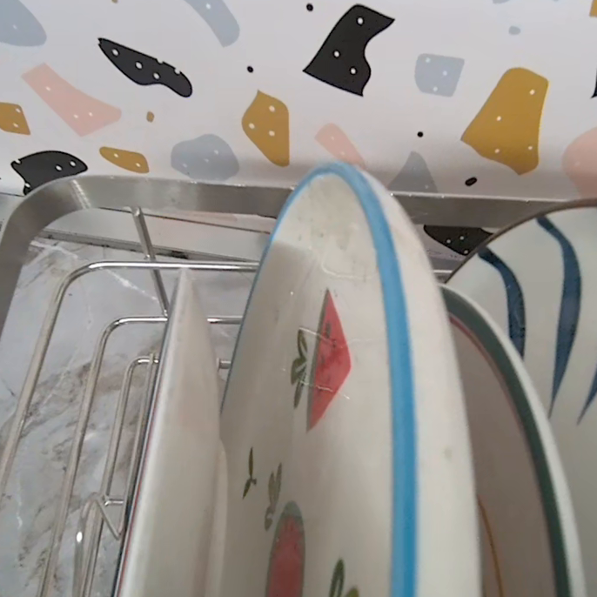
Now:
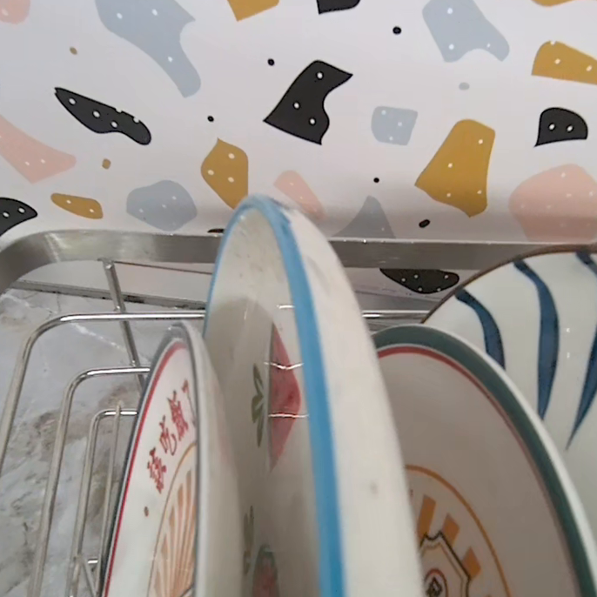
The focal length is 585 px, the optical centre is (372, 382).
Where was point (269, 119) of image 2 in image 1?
[308, 69]
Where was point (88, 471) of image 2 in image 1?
[120, 420]
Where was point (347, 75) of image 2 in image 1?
[389, 20]
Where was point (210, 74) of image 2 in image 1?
[248, 21]
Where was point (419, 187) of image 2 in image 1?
[466, 142]
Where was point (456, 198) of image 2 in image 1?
[505, 155]
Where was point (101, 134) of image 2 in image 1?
[144, 86]
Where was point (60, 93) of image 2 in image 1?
[103, 44]
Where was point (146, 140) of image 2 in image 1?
[188, 92]
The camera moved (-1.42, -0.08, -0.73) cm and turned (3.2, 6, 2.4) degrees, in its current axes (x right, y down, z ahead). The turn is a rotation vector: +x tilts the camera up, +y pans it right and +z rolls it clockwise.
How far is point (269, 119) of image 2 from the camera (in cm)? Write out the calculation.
Match in image 1: (308, 69)
Lens distortion: small, but non-square pixels can throw off triangulation
Estimated depth ≈ 28.5 cm
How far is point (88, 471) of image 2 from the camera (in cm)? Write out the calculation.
Match in image 1: (120, 420)
Lens distortion: small, but non-square pixels can throw off triangulation
Estimated depth ≈ 27.4 cm
